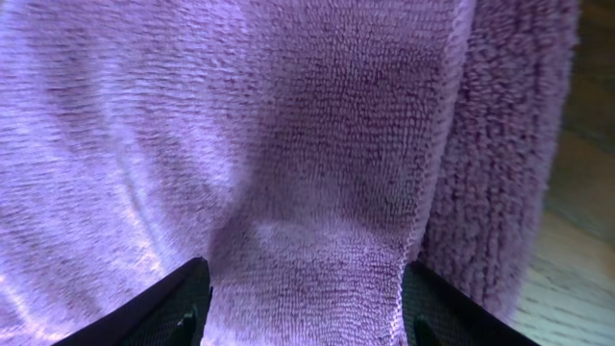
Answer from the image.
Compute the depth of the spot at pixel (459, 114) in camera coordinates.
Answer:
9.3 cm
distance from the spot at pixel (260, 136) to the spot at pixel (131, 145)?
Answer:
4.1 cm
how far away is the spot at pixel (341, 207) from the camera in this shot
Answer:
10.1 cm
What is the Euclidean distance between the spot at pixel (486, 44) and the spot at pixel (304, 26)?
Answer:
5.2 cm
